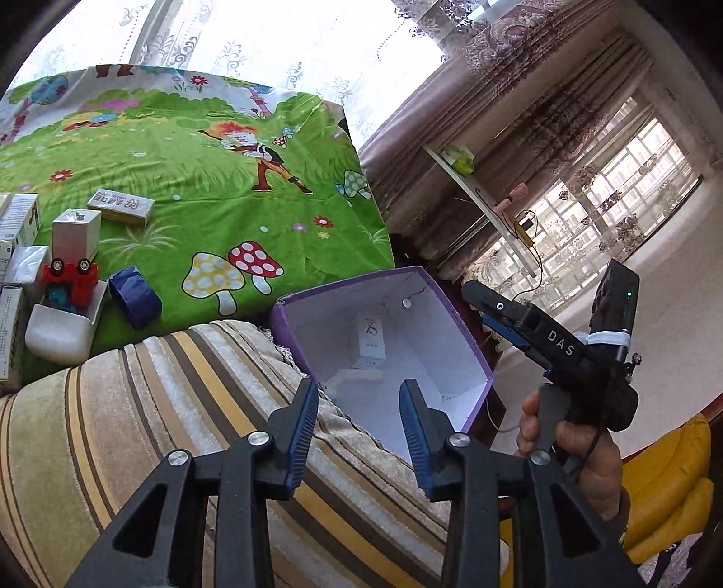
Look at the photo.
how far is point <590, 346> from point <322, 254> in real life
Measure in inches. 12.3 in
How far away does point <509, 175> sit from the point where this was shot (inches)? 50.4 in
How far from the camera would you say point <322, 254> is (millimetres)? 356 mm
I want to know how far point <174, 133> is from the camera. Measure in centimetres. 31.9 cm
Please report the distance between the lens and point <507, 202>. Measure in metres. 0.974 m
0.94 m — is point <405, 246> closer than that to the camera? no
